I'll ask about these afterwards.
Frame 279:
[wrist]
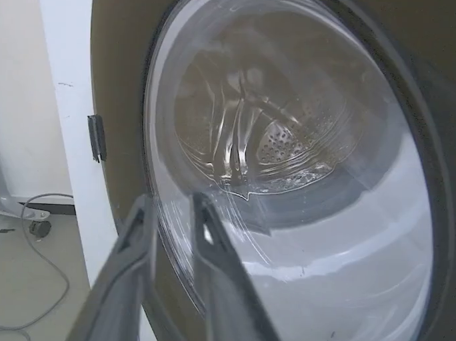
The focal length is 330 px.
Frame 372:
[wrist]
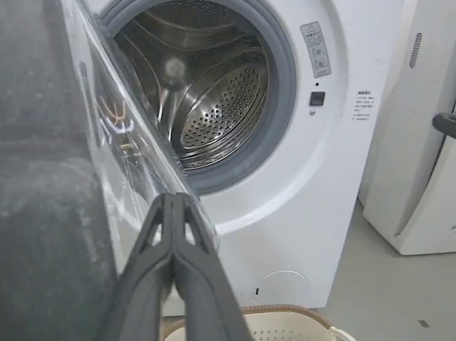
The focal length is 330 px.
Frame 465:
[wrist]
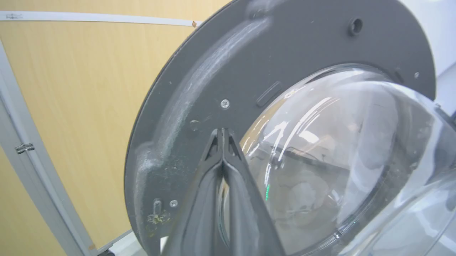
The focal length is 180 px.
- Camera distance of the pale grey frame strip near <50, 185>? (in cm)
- Its depth is about 47.9 centimetres.
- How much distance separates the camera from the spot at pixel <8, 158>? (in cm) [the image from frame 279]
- 101.6 centimetres from the camera.
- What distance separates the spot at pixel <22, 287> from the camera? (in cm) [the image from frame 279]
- I'd estimate 77.9 centimetres.
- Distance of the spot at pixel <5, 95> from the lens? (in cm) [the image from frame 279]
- It's about 92.7 centimetres away.
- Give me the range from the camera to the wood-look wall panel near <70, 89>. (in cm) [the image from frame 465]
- Roughly 46.6 centimetres from the viewpoint.
